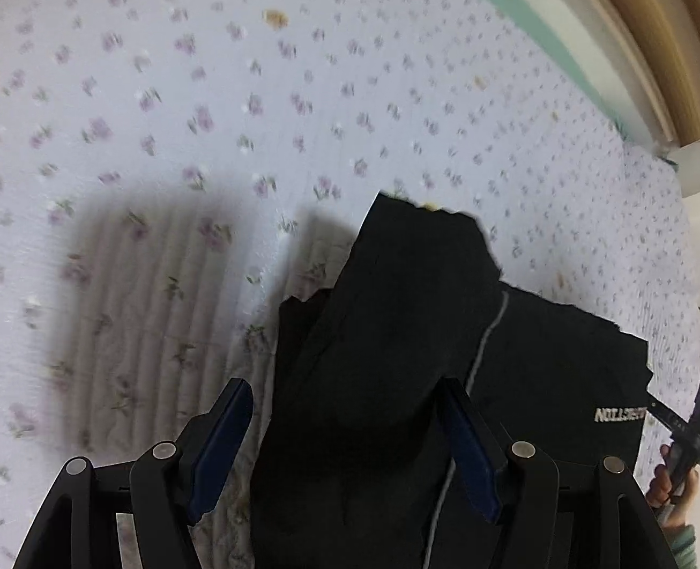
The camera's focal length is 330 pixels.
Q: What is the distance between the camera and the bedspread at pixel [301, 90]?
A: 18.7 centimetres
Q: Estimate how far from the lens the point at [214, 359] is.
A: 13.5 centimetres
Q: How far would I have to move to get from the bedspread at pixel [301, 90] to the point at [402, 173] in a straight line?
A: 8.9 centimetres
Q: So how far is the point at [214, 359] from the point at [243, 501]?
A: 7.1 centimetres
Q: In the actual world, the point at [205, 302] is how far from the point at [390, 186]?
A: 13.8 centimetres
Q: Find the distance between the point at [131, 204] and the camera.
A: 12.8 centimetres
